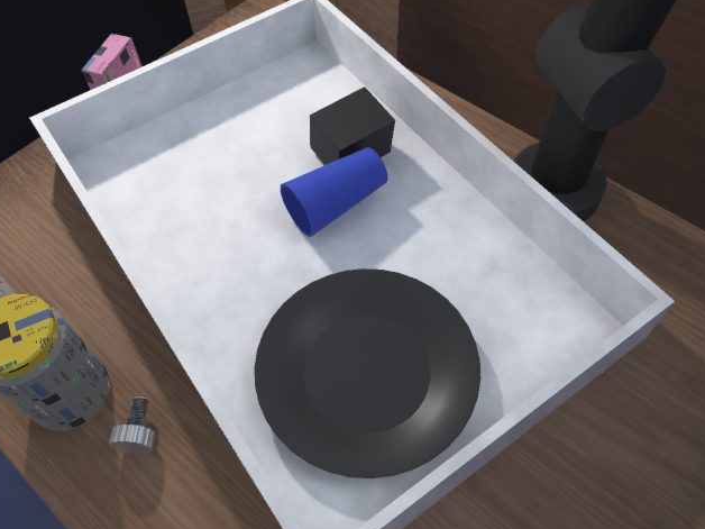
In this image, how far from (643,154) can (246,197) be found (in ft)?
2.533

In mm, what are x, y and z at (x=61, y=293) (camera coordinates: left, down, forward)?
(320, 32, 712)

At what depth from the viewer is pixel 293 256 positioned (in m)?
0.727

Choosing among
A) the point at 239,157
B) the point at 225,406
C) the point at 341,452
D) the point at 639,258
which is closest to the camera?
the point at 341,452

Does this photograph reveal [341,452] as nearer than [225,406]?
Yes

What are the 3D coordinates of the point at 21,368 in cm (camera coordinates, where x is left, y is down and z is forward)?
(26.5, 8.4, 52.0)

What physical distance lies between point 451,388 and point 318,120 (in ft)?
1.109

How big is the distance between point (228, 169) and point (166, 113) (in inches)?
5.29

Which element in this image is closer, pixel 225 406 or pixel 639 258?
pixel 225 406

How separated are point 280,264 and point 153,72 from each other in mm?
300

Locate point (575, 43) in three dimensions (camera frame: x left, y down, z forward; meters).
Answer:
(-0.201, -0.200, 0.588)

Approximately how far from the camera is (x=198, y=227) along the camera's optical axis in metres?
0.752

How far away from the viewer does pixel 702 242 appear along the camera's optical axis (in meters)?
0.726

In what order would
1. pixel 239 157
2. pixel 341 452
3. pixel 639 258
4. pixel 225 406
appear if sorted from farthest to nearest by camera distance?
pixel 239 157
pixel 639 258
pixel 225 406
pixel 341 452

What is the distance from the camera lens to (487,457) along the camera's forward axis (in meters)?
0.580

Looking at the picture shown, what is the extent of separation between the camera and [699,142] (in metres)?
1.079

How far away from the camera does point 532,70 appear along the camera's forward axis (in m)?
1.218

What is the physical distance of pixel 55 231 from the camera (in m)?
0.758

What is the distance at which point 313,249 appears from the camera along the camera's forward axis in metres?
0.731

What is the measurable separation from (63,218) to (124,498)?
348mm

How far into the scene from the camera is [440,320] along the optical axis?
0.661 meters

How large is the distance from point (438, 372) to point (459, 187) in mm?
244
